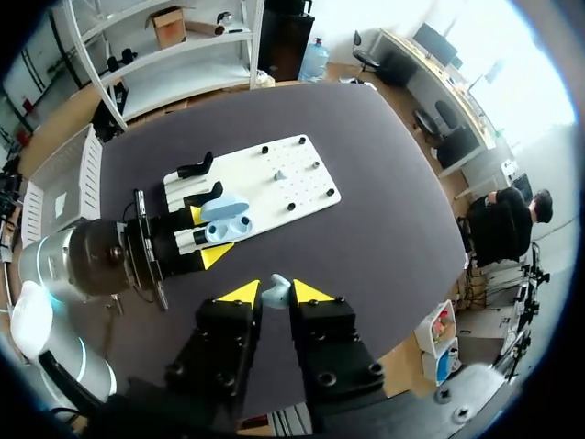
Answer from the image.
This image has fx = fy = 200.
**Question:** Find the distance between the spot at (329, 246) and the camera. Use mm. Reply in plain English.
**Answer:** Looks like 332 millimeters.

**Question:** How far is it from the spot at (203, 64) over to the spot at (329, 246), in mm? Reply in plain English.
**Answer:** I get 1853 millimeters.

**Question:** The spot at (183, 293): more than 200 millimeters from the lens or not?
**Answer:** yep

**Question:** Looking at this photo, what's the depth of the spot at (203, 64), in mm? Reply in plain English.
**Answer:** Roughly 1175 millimeters.

